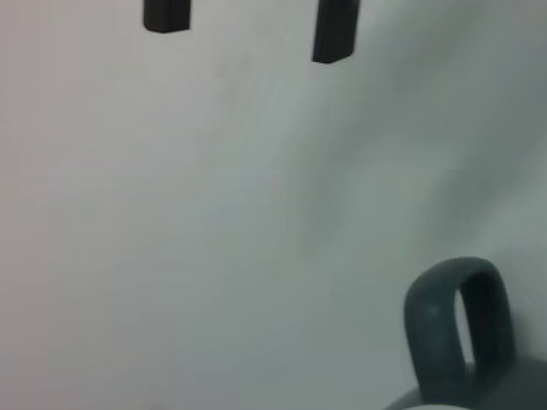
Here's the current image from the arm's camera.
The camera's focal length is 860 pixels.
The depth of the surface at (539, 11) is 11.6 inches.
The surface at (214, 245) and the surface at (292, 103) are 2.7 inches apart.
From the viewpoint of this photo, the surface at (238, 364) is 13.8 inches away.
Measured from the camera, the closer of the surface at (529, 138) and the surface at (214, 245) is the surface at (529, 138).
